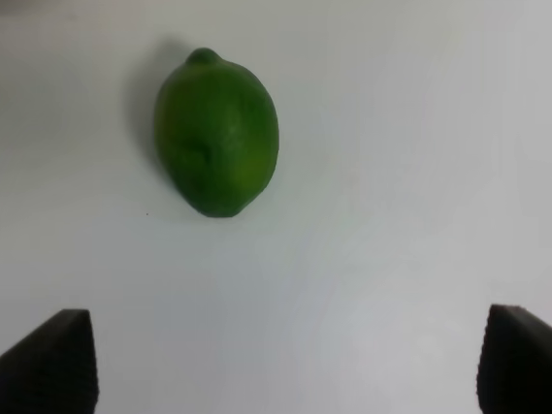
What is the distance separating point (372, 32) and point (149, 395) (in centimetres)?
25.4

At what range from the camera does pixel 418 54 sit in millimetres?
370

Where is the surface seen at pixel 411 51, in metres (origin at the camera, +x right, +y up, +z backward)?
(0.085, 0.097, -0.369)

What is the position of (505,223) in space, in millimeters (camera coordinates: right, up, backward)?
(147, -11, -380)

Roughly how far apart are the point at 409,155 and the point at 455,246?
65mm

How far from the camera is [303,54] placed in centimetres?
35.8

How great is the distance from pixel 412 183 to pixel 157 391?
0.649 ft

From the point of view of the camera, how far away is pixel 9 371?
0.298 ft

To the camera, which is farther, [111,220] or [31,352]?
[111,220]

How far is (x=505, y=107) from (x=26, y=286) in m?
0.309

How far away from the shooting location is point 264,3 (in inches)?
13.95

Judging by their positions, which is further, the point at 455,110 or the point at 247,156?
the point at 455,110

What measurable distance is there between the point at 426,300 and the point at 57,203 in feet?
0.749

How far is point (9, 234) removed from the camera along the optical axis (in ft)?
1.091

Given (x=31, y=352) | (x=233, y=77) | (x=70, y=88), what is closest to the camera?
(x=31, y=352)

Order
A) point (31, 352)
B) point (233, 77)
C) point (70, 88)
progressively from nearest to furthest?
point (31, 352)
point (233, 77)
point (70, 88)

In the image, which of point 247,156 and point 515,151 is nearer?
point 247,156

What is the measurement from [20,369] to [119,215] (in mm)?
256

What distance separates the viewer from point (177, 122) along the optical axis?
292 mm

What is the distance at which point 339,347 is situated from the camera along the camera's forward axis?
1.192ft

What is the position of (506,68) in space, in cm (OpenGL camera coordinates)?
(14.7, 8.9, -37.9)

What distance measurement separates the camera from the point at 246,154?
293mm

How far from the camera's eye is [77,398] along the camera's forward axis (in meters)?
0.106
